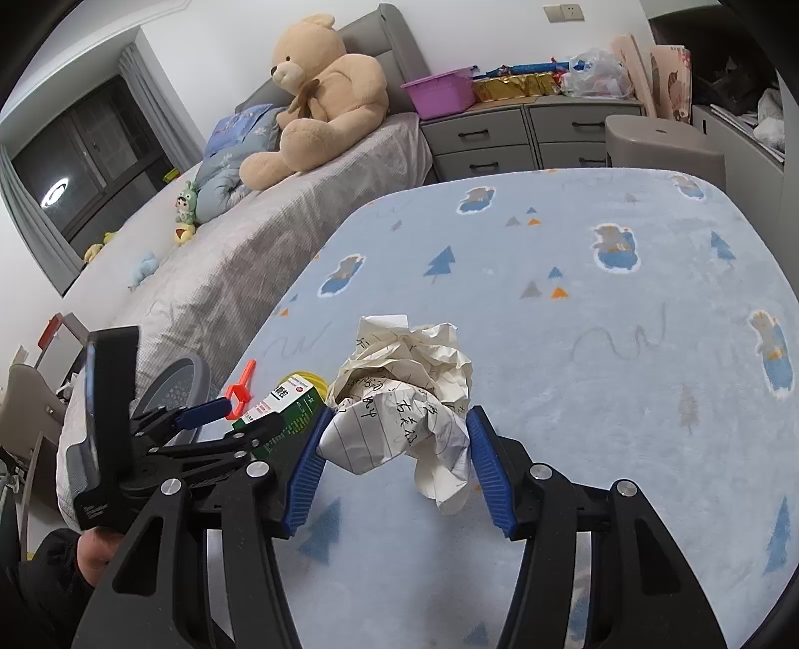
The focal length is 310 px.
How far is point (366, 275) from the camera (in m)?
0.389
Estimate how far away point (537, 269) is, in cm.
27.8
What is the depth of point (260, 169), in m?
1.000
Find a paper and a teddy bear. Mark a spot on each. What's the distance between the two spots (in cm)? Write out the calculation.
Paper: pixel (398, 397), depth ~ 10.5 cm
Teddy bear: pixel (339, 102), depth ~ 99.1 cm
Difference across the image ~ 101.8 cm
Depth difference = 99.1 - 10.5 = 88.6 cm
Total distance = sqrt(difference across the image**2 + depth difference**2) = sqrt(101.8**2 + 88.6**2) = 135.0 cm
